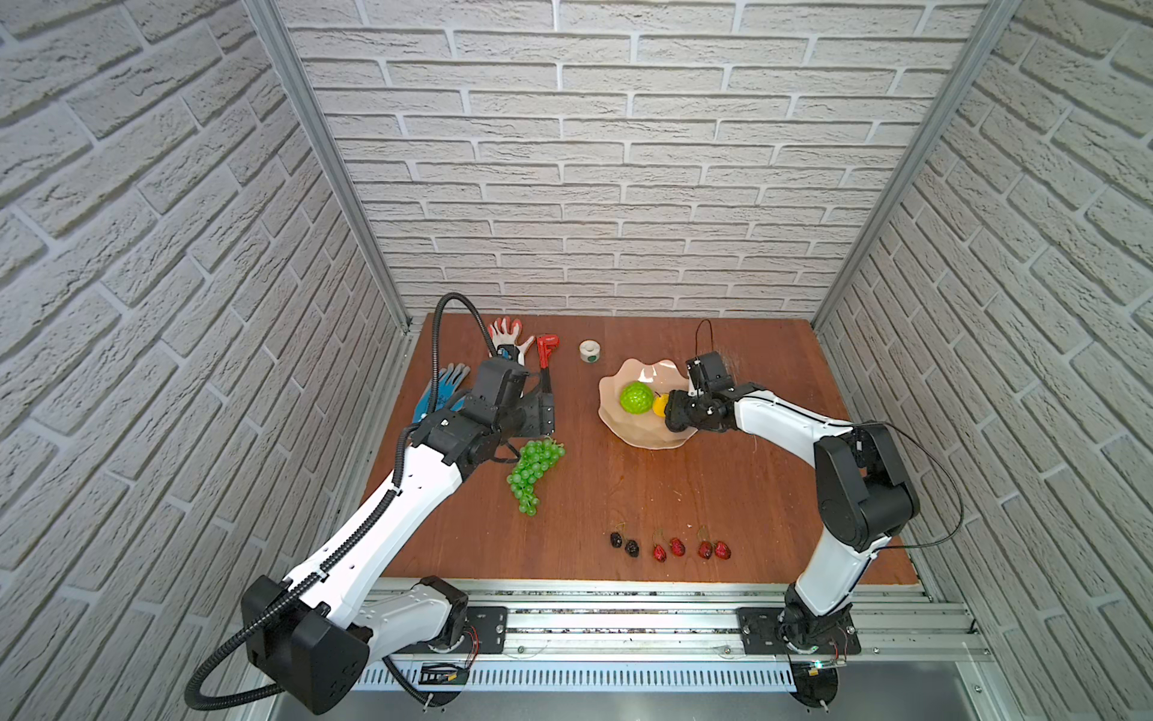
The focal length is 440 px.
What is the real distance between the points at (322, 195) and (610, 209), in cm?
61.5
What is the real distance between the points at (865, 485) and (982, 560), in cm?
48.5
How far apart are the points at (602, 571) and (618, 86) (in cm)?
91.3
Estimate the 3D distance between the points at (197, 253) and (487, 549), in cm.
66.3
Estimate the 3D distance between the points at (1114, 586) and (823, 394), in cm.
58.7
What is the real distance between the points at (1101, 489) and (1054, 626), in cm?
22.6
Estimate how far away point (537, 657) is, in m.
0.73
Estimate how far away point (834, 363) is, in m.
1.23
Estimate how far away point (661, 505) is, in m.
0.91
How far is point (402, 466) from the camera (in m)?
0.48
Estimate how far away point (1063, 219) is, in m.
0.62
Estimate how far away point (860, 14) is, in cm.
73.5
